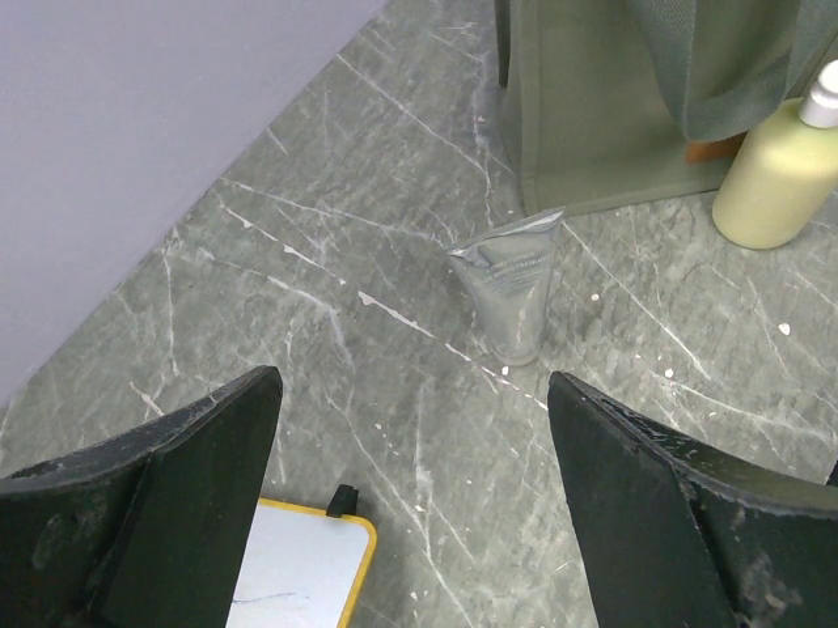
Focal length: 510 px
From the tips of the fingers, how far forward along the approach axis is the pale yellow-green bottle in cm?
25.6
How far should the hand move laterally to line up with the bag located at x=595, y=138 in cm?
14.9 right
What is the forward (approach-axis) distance from the jaw tips to the bag located at x=595, y=138 in cm?
32.7
left or right of the jaws: the translucent grey tube
right
